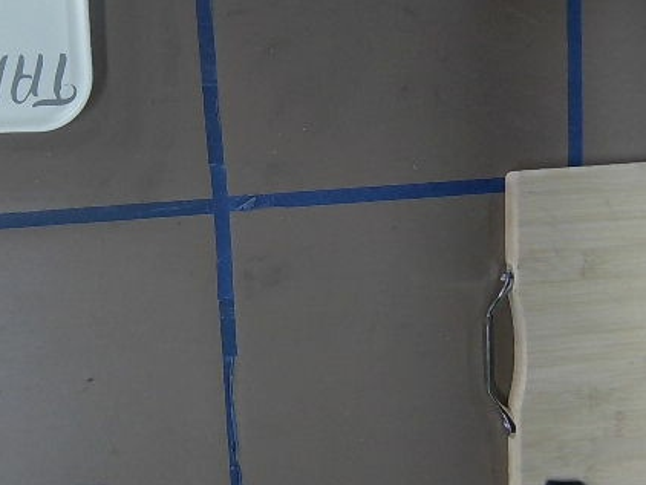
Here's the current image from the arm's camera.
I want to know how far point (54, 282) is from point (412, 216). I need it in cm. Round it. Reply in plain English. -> Best guess: 24 cm.
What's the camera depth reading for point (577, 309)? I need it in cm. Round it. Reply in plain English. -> Roughly 48 cm from the viewpoint.
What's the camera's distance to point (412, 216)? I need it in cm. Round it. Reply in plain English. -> Estimated at 47 cm.
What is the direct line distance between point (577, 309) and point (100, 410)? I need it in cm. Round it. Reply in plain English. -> approx 32 cm
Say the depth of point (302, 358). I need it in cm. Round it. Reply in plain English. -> Approximately 48 cm.
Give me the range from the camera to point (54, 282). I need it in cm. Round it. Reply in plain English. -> 45 cm, roughly.
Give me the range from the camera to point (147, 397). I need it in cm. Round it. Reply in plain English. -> The camera is 46 cm from point (147, 397).
